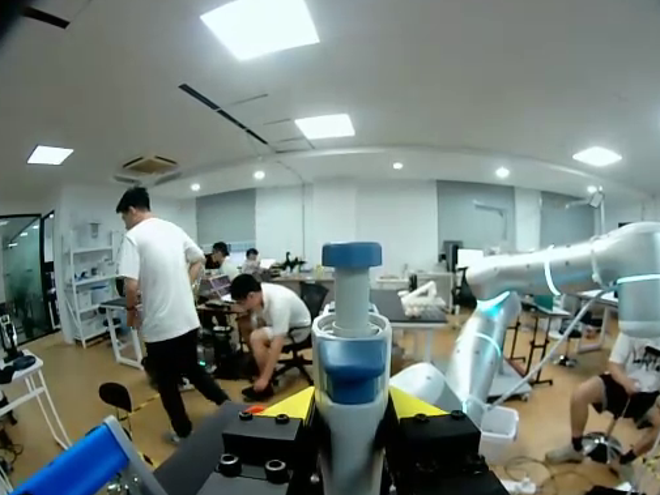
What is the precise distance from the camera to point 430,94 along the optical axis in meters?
2.162

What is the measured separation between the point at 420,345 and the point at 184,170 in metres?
4.405

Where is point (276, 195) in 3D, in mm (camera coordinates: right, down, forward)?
(-1108, -1098, 5634)

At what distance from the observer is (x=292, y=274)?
4.603 m

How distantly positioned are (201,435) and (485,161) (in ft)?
14.701

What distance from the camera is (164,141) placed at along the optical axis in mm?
2767

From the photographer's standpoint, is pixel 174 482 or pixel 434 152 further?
pixel 434 152

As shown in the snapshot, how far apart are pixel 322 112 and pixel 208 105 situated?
1.154m

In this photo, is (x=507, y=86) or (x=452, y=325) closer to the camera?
(x=507, y=86)

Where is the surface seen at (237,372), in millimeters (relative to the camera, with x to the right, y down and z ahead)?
(-935, 1198, 2421)

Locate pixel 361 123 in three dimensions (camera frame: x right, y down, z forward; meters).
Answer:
(0.333, -1.439, 2.957)

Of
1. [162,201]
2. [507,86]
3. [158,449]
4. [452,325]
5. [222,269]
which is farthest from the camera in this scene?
[162,201]

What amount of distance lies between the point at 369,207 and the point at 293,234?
5.219ft

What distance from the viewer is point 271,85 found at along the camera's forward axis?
206.2cm

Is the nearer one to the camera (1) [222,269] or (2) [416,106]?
(2) [416,106]

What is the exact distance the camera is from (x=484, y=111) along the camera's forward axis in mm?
2279

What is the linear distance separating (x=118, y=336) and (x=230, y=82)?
153.10 inches

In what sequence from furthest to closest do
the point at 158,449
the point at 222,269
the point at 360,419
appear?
the point at 222,269
the point at 158,449
the point at 360,419

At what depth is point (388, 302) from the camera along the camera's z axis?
2.256m

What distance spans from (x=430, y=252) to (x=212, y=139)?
4.270 meters

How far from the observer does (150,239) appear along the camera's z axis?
4.149 ft

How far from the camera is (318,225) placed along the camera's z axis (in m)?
5.360

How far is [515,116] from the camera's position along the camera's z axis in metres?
2.188
